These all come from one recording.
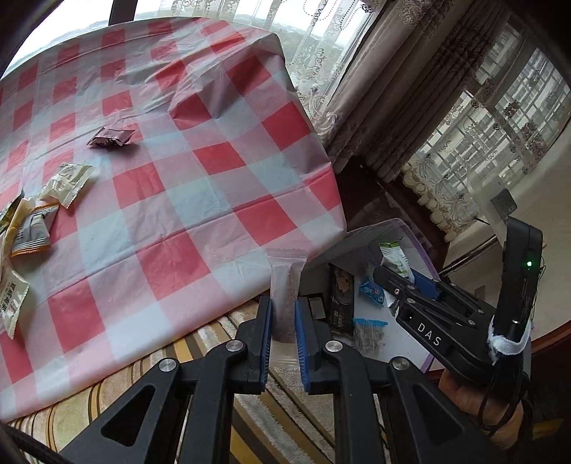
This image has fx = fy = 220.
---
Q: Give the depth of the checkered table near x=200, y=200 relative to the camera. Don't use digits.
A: twenty-three centimetres
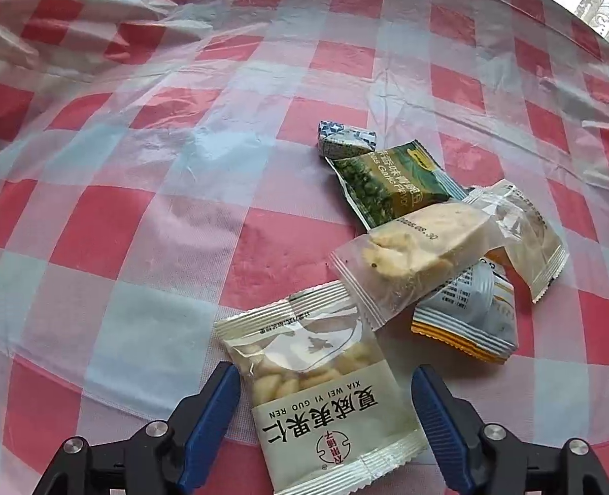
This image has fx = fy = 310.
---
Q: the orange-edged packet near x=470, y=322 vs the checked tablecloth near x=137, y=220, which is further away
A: the checked tablecloth
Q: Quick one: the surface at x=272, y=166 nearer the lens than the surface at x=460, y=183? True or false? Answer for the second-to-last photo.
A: true
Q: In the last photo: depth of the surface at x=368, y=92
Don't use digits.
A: twenty-three centimetres
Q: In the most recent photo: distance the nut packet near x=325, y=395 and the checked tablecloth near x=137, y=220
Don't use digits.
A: thirteen centimetres
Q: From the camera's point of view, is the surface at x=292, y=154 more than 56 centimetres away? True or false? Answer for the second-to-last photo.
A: false
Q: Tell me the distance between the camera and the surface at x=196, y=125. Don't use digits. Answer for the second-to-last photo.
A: twenty-eight centimetres
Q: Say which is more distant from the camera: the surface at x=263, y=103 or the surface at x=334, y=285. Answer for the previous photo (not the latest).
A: the surface at x=334, y=285
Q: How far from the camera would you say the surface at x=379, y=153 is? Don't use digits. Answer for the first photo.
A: one hundred forty-two centimetres
